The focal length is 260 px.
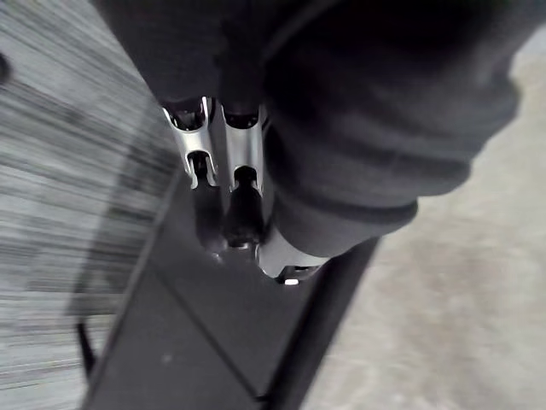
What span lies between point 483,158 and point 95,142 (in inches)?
26.55

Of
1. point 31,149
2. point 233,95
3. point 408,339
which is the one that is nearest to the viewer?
point 233,95

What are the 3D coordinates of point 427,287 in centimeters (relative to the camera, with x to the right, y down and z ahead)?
(10.8, 5.3, 19.4)

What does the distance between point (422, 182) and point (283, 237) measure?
0.044 m

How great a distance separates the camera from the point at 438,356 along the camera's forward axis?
183mm

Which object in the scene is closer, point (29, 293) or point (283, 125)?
point (283, 125)

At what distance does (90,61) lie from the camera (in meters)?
0.509

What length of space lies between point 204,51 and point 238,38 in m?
0.011

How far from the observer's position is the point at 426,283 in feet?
0.640

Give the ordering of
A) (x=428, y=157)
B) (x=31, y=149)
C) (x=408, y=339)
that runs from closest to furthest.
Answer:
(x=428, y=157), (x=408, y=339), (x=31, y=149)

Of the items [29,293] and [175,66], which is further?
[29,293]

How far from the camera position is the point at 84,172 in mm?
569

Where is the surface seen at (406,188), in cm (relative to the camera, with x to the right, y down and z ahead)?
(2.9, -0.6, 6.2)

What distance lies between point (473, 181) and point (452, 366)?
0.130 meters

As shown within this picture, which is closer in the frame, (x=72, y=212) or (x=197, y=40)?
(x=197, y=40)

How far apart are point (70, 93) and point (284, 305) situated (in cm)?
58.5

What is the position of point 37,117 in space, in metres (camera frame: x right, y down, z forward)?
(-0.459, -0.185, 0.487)

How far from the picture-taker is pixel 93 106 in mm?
539

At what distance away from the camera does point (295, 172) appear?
0.064 m

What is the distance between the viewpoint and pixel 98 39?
0.507 m

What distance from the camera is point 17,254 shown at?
1.757 feet

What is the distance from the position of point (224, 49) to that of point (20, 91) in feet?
2.061

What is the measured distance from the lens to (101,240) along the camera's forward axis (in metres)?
0.640
